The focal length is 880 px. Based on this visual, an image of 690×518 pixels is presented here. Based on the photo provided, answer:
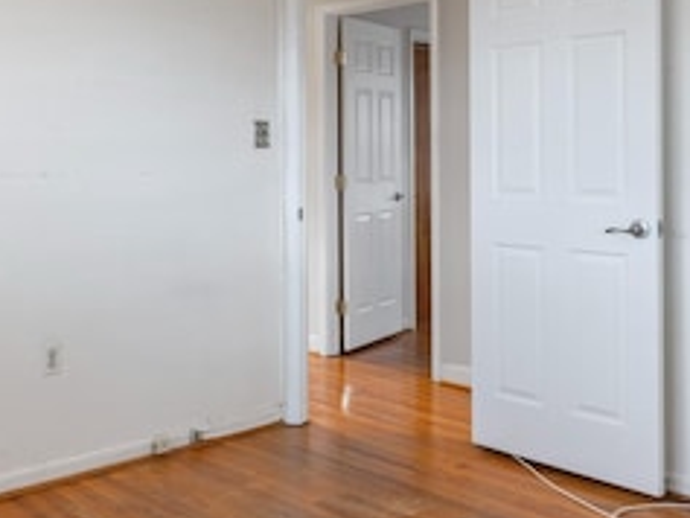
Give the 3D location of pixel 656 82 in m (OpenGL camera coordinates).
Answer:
(1.07, 0.63, -3.24)

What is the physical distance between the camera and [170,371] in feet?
12.0

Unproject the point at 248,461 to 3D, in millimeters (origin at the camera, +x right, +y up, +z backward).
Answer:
(-402, -797, -3605)

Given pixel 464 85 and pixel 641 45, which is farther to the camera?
pixel 464 85

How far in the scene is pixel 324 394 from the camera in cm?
465

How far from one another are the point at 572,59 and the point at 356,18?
2230 mm

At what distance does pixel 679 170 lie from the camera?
3364mm

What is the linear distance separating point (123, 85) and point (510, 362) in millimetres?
1908

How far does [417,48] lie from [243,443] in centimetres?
366

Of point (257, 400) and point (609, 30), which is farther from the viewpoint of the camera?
point (257, 400)

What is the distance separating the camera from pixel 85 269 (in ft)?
10.8

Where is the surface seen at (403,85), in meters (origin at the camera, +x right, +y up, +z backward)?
(0.37, 1.16, -5.86)

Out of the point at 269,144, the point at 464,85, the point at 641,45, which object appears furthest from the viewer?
the point at 464,85

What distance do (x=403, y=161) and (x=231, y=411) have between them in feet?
8.33

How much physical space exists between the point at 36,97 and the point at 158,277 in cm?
91

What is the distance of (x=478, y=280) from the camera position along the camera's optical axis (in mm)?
3812

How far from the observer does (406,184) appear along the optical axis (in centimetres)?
594

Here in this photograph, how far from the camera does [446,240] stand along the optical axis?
196 inches

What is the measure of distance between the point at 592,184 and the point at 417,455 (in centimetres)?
128

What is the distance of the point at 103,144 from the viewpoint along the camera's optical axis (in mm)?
3305

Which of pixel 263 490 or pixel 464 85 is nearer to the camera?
pixel 263 490

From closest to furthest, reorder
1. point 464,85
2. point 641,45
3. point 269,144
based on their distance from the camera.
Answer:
1. point 641,45
2. point 269,144
3. point 464,85

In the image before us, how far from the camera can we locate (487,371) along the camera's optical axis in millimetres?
3810
